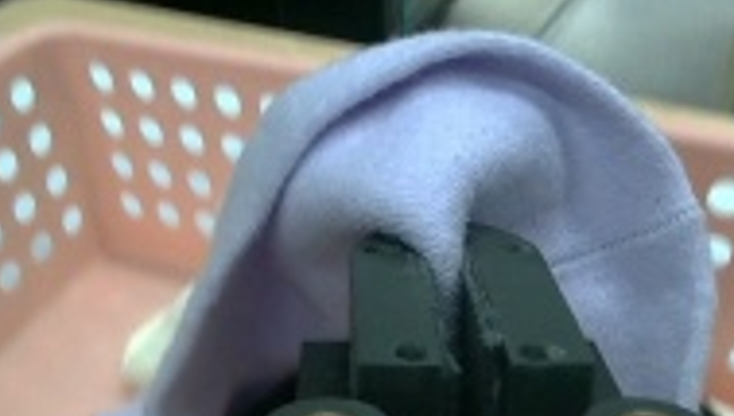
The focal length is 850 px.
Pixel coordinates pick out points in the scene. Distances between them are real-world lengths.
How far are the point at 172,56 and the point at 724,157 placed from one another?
0.489 feet

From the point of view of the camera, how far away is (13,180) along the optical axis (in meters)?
0.252

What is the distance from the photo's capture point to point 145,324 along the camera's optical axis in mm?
260

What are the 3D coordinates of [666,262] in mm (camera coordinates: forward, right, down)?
(127, 45, 8)

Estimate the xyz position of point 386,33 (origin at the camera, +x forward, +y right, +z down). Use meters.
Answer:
(1.514, 0.035, -0.307)

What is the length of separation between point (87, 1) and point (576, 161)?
47.2 centimetres

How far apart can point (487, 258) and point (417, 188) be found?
1.3 centimetres

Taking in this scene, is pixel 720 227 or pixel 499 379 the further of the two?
pixel 720 227

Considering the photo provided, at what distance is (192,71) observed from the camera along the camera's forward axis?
0.242 meters

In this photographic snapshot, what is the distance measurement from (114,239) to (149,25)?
0.820 ft

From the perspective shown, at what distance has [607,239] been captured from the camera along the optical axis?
132 millimetres

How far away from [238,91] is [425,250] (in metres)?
0.149

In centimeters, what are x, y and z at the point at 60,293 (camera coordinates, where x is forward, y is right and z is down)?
(27.3, -9.9, 2.8)

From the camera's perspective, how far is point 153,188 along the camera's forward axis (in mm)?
270

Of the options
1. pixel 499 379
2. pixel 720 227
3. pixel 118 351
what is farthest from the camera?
pixel 118 351

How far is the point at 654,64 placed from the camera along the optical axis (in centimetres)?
180.9

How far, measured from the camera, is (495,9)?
2093 mm

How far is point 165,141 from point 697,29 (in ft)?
6.203

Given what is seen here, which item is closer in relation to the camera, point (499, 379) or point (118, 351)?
point (499, 379)

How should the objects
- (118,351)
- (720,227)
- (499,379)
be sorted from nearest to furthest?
1. (499,379)
2. (720,227)
3. (118,351)

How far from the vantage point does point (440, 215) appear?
101 millimetres

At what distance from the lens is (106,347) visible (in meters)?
0.256
